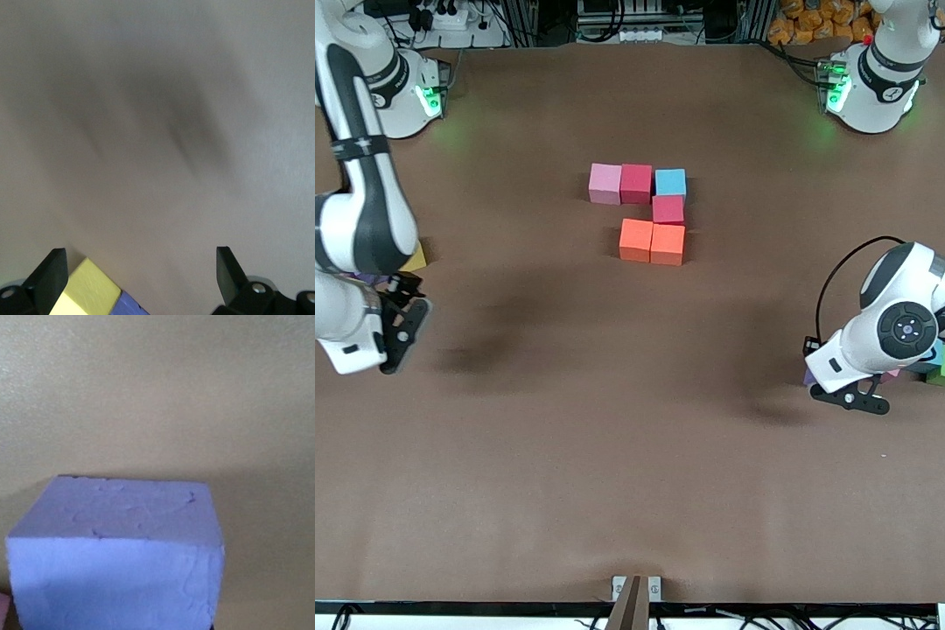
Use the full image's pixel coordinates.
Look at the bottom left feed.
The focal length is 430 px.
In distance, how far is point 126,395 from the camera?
168 mm

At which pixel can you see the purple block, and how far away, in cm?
(115, 569), 12.1 cm

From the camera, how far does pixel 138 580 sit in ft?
0.40

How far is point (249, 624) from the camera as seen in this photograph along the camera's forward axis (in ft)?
0.65

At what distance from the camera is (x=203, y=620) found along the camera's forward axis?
12.7cm

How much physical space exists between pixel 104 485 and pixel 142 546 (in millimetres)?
52

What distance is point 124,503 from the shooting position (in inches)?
5.79

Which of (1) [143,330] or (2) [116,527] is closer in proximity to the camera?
(2) [116,527]

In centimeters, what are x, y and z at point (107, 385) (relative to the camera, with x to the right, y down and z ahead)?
(-2.0, -3.4, 16.7)

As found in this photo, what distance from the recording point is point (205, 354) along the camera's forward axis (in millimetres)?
163

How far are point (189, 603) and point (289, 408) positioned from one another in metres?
0.09

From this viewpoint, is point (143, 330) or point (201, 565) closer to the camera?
point (201, 565)

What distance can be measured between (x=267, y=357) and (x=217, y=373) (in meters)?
0.02

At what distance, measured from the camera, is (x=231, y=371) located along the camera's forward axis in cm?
16.5

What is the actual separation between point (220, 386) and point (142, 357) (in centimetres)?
3.2

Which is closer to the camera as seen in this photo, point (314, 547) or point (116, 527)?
point (116, 527)

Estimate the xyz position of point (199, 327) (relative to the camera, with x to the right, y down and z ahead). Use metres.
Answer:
(0.015, -0.053, 0.161)

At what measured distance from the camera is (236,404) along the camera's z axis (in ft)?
0.55
